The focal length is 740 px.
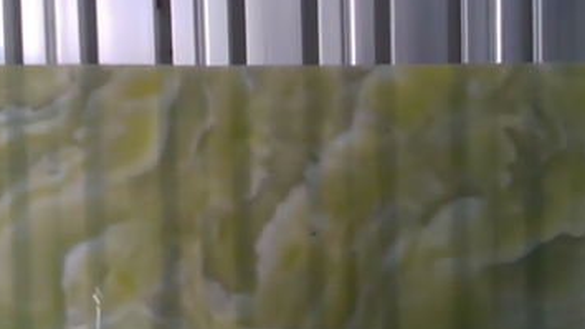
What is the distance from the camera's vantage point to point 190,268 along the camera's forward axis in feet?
1.322

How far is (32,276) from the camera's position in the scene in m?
0.402

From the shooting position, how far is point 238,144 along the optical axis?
0.405 meters

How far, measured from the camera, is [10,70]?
406 millimetres

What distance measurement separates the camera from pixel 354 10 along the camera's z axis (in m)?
0.410

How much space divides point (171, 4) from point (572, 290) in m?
0.268

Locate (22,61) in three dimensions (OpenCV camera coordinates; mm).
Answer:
(-145, -55, 408)

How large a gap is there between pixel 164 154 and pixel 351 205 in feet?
0.344

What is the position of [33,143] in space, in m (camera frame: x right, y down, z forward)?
(-0.138, -0.011, 0.405)

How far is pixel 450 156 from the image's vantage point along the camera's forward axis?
0.406 metres

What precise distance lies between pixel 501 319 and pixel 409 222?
2.91 inches

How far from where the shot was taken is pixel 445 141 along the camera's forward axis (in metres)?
0.406

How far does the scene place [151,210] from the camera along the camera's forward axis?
404 millimetres

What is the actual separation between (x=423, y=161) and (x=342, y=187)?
4.6 cm

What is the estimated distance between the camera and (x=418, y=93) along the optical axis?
0.407 m

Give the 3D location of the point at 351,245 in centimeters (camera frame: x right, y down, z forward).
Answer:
(3.2, 4.4, 40.4)

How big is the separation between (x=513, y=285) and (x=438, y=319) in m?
0.045

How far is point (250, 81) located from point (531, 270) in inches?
7.27
